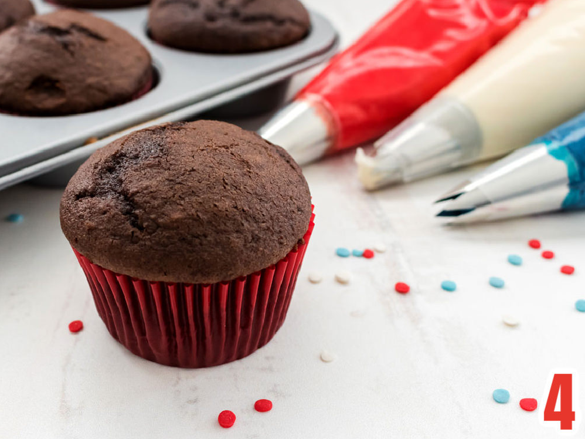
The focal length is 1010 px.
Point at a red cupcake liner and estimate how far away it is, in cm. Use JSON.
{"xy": [197, 312], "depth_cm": 27.8}
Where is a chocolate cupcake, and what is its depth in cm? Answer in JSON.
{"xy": [189, 239], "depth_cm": 26.5}
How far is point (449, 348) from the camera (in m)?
0.295
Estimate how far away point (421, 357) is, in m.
0.292
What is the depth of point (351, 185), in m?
0.381
